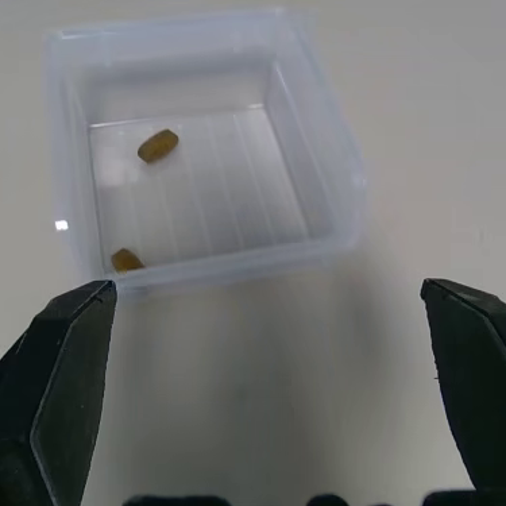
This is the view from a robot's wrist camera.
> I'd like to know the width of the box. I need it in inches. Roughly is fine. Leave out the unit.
5
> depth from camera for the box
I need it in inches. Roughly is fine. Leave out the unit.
8
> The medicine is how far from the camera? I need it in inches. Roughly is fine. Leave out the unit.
8
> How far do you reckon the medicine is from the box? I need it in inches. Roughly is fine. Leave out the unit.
3
